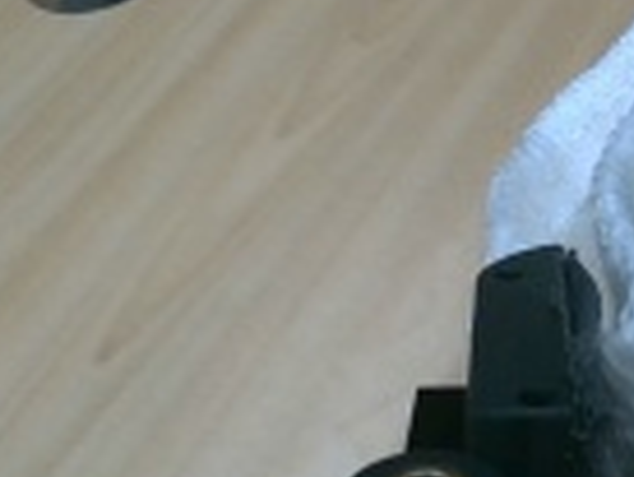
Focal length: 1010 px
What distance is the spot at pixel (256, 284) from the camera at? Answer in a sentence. Seen from the camera, the spot at pixel (256, 284) lies at a depth of 24.6 centimetres.
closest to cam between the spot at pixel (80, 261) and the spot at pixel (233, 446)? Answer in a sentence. In the depth comparison of the spot at pixel (80, 261) and the spot at pixel (233, 446), the closer one is the spot at pixel (233, 446).
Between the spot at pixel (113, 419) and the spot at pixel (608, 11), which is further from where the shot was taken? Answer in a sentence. Comparing the spot at pixel (608, 11) with the spot at pixel (113, 419), the object at greater depth is the spot at pixel (608, 11).
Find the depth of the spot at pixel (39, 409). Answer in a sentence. The distance between the lens and the spot at pixel (39, 409) is 24.0 centimetres.
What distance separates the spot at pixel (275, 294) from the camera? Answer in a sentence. The distance between the lens and the spot at pixel (275, 294) is 24.3 centimetres.
